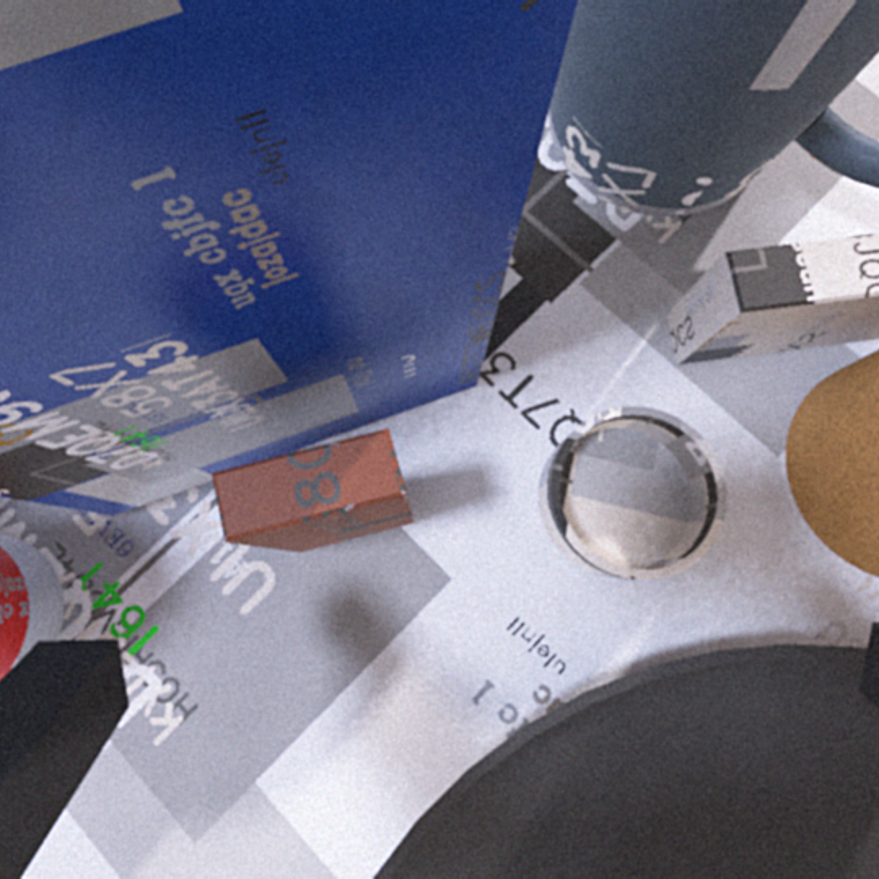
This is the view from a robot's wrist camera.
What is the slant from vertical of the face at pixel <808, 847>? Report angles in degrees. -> 90 degrees.
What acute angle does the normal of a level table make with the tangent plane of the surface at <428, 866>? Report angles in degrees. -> 61 degrees.
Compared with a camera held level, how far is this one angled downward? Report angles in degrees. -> 78 degrees.
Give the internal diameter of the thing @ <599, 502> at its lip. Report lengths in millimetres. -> 37 millimeters.
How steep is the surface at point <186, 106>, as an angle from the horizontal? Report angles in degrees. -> 90 degrees.
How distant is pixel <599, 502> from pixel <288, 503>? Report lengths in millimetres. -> 92 millimeters.
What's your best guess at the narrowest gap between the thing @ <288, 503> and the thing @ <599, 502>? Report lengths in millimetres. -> 34 millimeters.
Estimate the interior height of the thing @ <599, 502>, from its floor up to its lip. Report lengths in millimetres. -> 15 millimeters.
